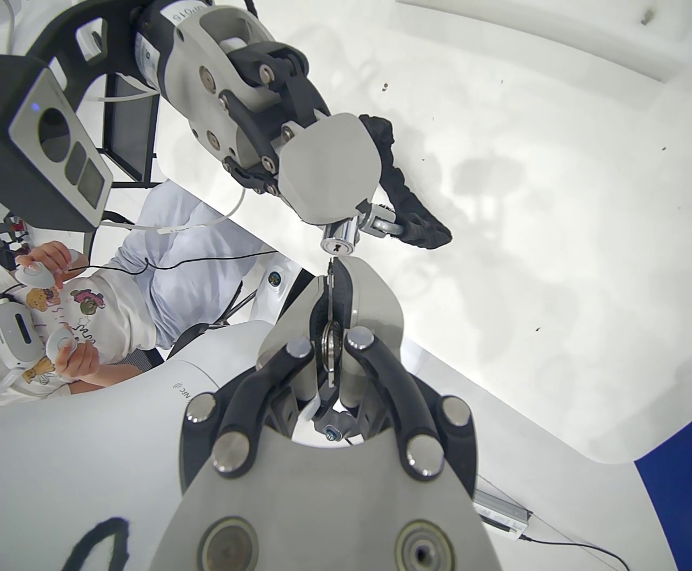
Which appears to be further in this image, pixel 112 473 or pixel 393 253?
pixel 393 253

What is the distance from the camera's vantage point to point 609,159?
24.1cm

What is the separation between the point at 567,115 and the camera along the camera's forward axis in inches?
9.80

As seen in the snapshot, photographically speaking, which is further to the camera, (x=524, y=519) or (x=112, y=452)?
(x=524, y=519)

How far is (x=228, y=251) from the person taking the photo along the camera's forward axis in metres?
0.728

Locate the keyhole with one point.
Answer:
(336, 249)

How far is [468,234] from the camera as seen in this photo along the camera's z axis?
0.326 m

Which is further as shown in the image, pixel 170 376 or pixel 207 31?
pixel 170 376

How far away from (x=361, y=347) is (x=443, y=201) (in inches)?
12.06

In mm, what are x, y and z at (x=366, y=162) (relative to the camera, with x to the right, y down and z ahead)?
(16, -59, 136)

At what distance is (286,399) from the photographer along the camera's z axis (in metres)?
0.076

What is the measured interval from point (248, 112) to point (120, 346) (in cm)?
89.3

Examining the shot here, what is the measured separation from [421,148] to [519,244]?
17.0cm

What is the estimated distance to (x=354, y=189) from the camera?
5.21 inches

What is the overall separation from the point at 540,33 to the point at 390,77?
0.542 ft

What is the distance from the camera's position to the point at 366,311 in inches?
3.60

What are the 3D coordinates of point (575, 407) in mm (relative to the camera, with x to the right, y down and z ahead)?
(314, 176, 311)

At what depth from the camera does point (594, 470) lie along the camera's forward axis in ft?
2.748
